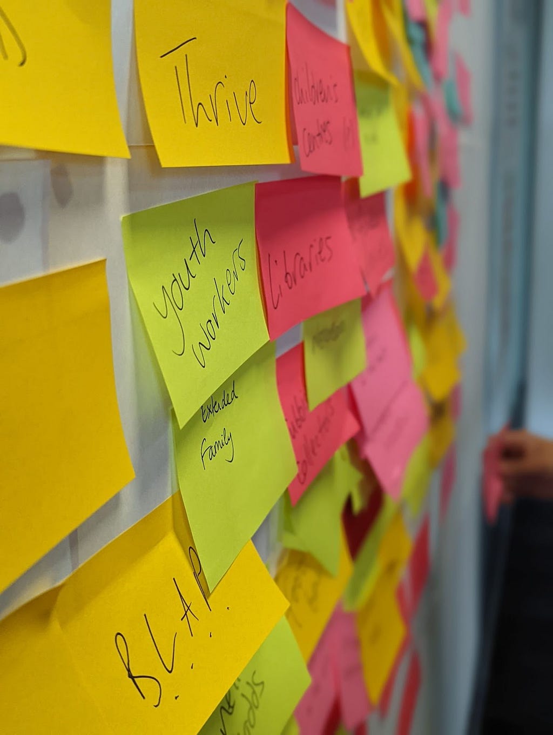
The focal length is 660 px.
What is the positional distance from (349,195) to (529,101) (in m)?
1.74

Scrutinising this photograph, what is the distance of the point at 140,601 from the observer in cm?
27

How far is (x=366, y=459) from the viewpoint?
574 mm

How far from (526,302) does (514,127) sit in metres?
0.66

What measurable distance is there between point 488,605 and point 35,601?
5.39 feet

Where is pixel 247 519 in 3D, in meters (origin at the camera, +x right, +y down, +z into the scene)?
(-0.02, 0.08, 0.34)

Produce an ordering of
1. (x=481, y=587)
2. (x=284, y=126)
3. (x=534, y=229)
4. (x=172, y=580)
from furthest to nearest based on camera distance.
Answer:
(x=534, y=229), (x=481, y=587), (x=284, y=126), (x=172, y=580)

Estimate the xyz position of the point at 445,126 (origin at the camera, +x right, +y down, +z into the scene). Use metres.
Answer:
(0.21, -0.30, 0.81)

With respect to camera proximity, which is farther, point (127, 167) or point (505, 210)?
point (505, 210)

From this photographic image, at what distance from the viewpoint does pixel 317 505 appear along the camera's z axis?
0.47 metres

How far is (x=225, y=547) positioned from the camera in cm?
32

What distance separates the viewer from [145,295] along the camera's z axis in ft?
0.83

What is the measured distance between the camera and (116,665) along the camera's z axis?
0.25 m

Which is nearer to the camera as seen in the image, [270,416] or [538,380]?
[270,416]

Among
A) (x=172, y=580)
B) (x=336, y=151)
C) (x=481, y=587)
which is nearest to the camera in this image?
(x=172, y=580)

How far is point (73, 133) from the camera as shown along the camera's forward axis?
0.21 meters

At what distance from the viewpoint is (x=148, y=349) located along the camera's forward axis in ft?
0.87

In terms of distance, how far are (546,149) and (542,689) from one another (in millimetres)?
1489

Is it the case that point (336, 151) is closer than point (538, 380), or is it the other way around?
point (336, 151)

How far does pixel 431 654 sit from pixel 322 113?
0.85 m

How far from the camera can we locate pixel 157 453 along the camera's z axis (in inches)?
11.1

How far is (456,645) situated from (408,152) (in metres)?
0.93

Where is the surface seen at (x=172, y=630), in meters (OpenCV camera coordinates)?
(-0.04, 0.11, 0.28)
